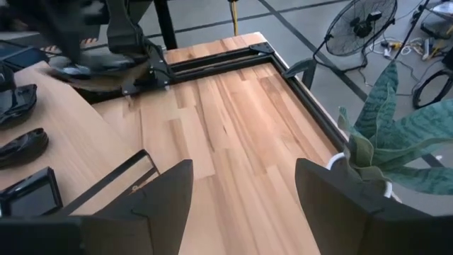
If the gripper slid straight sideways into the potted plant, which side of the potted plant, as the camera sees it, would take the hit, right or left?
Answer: left
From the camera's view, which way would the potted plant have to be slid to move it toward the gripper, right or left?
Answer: left
